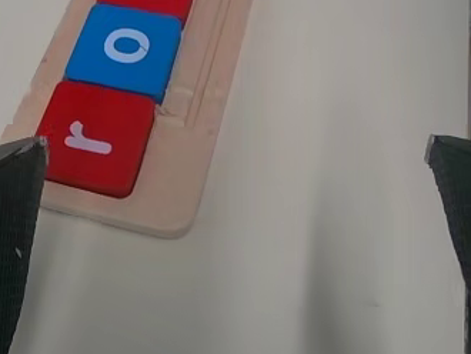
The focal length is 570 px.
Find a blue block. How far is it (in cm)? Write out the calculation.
Pixel: (124, 50)
Opposite edges: (79, 37), (173, 61)
Apparent size = sqrt((173 - 79)^2 + (61 - 37)^2) = 97 px
True size ≈ 3.2 cm
Distance from the camera = focal length * true size / apparent size = 570 * 3.2 / 97 = 18.8 cm
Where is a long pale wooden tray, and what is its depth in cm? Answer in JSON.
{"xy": [161, 204], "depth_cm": 16.0}
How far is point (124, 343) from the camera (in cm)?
14.9
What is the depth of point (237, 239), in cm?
16.5
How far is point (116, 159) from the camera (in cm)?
16.2
